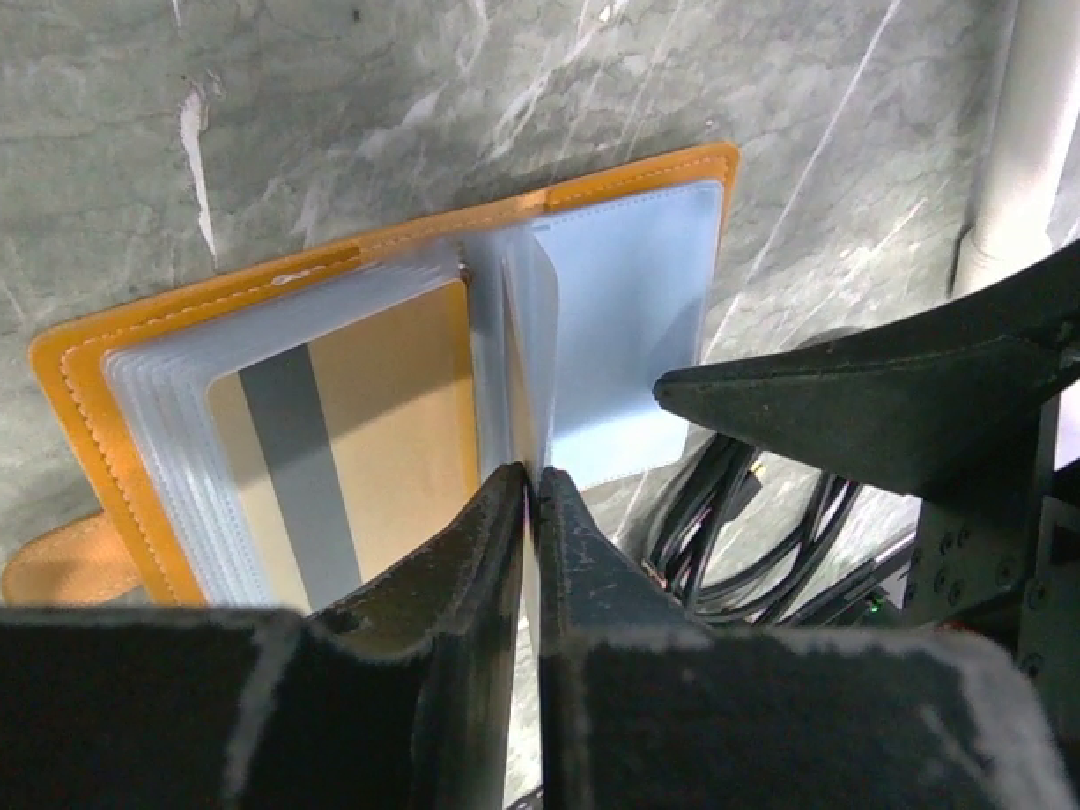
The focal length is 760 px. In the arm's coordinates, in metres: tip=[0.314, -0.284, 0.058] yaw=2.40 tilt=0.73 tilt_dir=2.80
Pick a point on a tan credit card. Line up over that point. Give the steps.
Tan credit card: at (347, 441)
Where the gripper would land: (450, 408)
Error right in the image ≈ -0.025 m
Error up in the image ≈ 0.005 m, ignoring height (the point only appears below the landing spot because of the viewpoint)
Image right, in the arm's axes = (cos(yaw), sin(yaw)) = (cos(2.40), sin(2.40)) = (-0.737, 0.675)
Image up, in the arm's axes = (-sin(yaw), cos(yaw)) = (-0.675, -0.737)
Move = error right × image right + error up × image up = -0.025 × (-0.737, 0.675) + 0.005 × (-0.675, -0.737) = (0.015, -0.021) m
New position = tip + move = (0.314, -0.284) + (0.015, -0.021) = (0.329, -0.305) m
Distance to move = √(0.015² + (-0.021)²) = 0.026 m
Lined up already (within 0.02 m)? 0.026 ≥ 0.02, so no
